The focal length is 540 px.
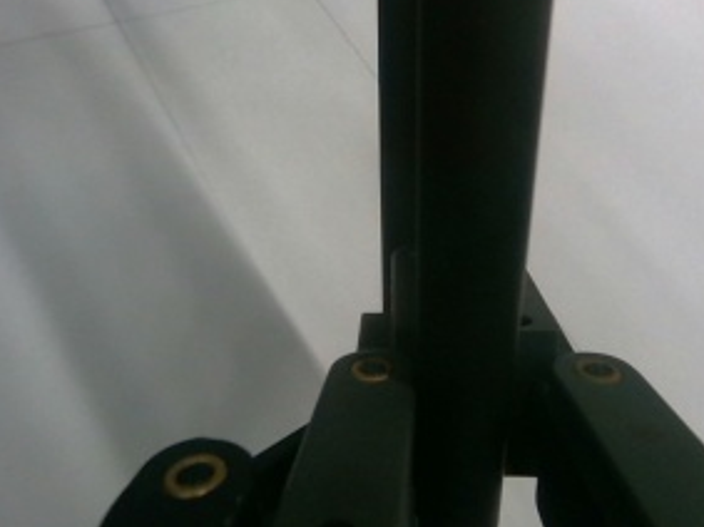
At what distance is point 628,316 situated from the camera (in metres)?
0.21

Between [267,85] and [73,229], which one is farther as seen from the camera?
[267,85]

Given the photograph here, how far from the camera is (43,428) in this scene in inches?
6.54

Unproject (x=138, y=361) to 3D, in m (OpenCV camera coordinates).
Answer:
(-0.067, 0.031, 0.178)

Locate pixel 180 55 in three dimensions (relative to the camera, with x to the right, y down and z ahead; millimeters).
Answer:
(-74, -90, 240)

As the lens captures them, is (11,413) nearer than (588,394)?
No

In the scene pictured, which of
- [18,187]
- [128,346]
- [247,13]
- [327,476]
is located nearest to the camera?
[327,476]

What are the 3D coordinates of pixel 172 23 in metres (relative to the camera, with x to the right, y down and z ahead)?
(-0.079, -0.108, 0.248)

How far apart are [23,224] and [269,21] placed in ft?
0.46

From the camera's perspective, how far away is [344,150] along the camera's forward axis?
229mm

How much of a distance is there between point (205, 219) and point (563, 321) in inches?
5.60

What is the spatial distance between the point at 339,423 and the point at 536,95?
4.4cm

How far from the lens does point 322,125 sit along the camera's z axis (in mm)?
234

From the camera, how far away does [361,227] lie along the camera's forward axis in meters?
0.21

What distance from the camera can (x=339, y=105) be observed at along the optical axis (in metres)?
0.24

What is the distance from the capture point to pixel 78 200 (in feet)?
0.66

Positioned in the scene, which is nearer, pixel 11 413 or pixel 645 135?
pixel 11 413

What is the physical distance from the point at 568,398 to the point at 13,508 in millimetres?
157

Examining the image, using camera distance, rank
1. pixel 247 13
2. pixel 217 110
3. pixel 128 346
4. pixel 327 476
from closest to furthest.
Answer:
pixel 327 476, pixel 128 346, pixel 217 110, pixel 247 13

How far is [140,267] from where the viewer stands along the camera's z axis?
193mm

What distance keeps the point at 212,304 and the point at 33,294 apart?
0.06 metres

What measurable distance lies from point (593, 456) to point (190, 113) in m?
0.21

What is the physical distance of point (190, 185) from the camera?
0.692ft
